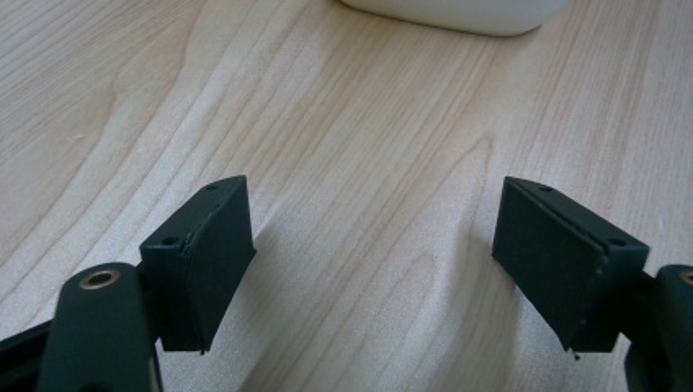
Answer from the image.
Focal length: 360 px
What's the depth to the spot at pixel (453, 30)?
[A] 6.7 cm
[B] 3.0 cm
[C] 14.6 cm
[C] 14.6 cm

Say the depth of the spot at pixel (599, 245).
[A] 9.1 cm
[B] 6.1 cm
[B] 6.1 cm

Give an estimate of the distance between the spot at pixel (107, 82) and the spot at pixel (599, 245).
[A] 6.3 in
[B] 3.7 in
[A] 6.3 in

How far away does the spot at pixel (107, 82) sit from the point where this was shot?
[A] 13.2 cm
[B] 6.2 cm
[A] 13.2 cm

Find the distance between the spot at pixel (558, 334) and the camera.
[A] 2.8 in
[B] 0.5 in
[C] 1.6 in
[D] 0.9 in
[A] 2.8 in

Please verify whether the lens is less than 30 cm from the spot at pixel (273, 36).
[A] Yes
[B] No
[A] Yes

